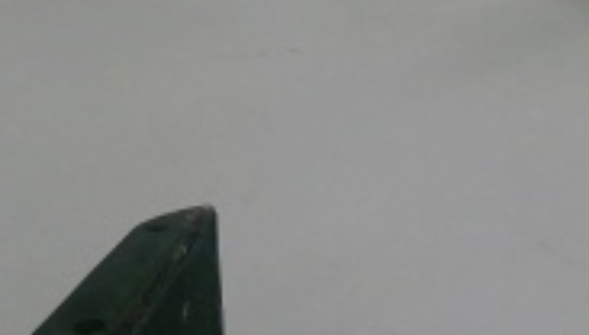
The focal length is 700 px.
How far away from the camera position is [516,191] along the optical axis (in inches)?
9.32

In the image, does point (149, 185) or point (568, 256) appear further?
point (149, 185)

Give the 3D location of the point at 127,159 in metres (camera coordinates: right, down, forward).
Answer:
(-0.059, -0.002, 0.257)

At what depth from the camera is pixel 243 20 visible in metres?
0.34

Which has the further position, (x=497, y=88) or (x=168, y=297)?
(x=497, y=88)

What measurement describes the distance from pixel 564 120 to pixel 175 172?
15.0 centimetres

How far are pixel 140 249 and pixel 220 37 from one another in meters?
0.24

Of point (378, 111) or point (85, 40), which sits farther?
point (85, 40)

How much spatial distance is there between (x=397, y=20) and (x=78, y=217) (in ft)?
0.58

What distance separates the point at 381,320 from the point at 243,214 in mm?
62

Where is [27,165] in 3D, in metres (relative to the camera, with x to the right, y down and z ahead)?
(-0.092, 0.000, 0.256)

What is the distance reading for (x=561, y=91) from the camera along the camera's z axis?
0.929 feet

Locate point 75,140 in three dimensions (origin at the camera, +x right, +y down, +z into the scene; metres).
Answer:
(-0.079, -0.009, 0.267)

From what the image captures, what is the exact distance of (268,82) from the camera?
0.29 m

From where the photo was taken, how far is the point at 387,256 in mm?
215

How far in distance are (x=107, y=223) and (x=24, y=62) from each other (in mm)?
114

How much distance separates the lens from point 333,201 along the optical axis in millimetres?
236

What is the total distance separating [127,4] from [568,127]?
8.38 inches

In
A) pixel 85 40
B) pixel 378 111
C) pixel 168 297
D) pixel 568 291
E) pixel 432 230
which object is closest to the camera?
pixel 168 297

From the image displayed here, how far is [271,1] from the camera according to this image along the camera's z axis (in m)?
0.35

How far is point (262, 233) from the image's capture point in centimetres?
22.5

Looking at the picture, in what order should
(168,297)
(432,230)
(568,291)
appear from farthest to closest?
(432,230), (568,291), (168,297)

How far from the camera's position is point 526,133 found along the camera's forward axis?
262 millimetres
